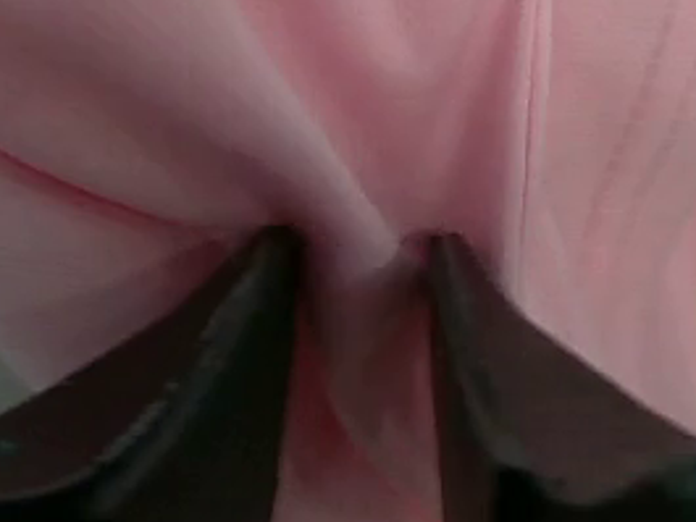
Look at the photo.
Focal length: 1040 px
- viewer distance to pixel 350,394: 14.8 cm.
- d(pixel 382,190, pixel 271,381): 3.2 cm.
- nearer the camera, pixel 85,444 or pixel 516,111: Pixel 85,444.
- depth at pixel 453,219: 15.0 cm.
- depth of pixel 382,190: 14.6 cm.
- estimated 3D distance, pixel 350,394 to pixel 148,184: 4.2 cm.
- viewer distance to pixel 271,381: 13.4 cm.
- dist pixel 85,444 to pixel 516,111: 8.7 cm.
